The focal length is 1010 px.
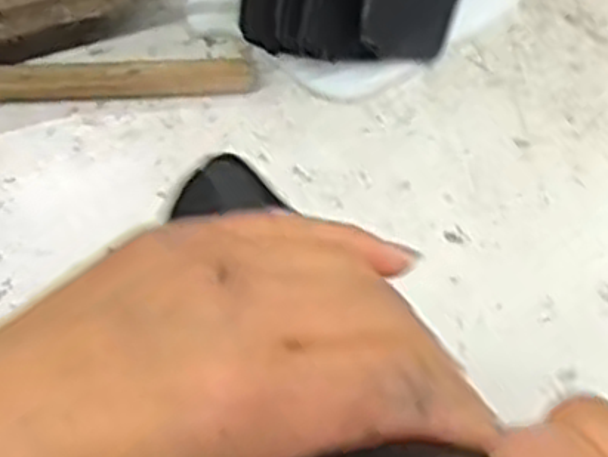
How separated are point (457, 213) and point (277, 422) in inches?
15.21

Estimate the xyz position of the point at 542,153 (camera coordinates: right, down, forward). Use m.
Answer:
(0.141, -0.045, 0.599)

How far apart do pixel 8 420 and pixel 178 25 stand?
46.5 centimetres

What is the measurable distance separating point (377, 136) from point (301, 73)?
65 millimetres

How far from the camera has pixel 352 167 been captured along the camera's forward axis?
1.935ft

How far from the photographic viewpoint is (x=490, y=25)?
25.54 inches

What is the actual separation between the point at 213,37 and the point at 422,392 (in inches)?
18.09

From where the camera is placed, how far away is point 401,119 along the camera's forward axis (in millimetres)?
607

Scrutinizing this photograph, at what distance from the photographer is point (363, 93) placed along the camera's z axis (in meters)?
0.615

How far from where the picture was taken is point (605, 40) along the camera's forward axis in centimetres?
64.6

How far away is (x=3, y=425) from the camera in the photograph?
8.51 inches

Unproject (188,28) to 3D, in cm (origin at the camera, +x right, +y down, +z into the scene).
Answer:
(-7.4, -12.8, 64.4)

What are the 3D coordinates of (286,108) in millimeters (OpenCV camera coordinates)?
(-11, -73, 612)

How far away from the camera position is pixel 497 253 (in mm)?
561

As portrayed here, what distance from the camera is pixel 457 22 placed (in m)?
0.642

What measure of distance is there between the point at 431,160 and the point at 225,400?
1.334ft

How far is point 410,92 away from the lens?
61.5cm
